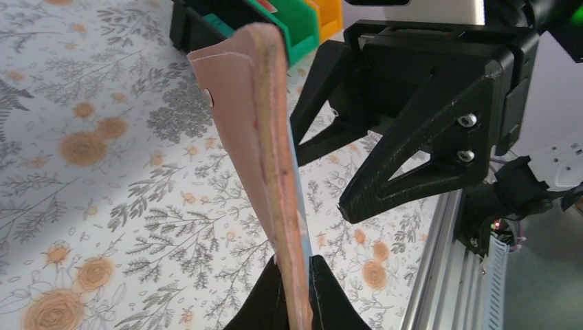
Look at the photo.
How far into the scene is the surface at x=431, y=127, counting from the camera, in centimetres? Tell me briefly. -> It's roughly 11.7 centimeters from the lens.
How far into the scene is the surface at x=339, y=89, counting from the camera, in centimetres? Tell me briefly. -> It's roughly 17.7 centimeters from the lens.
How far into the scene is the surface at x=95, y=299, counting from the camera, in centimetres? Tell me briefly. -> It's roughly 27.3 centimeters from the lens.
How far into the scene is the surface at x=410, y=259, counting from the camera, in centimetres? Tell me briefly. -> It's roughly 45.8 centimeters from the lens.
How far into the scene is the surface at x=326, y=21, counting from the camera, in centimetres? Tell me briefly. -> It's roughly 66.9 centimeters from the lens.
How far into the scene is the surface at x=85, y=55, counting from the camera, in centimetres? Tell me briefly. -> It's roughly 39.9 centimeters from the lens.
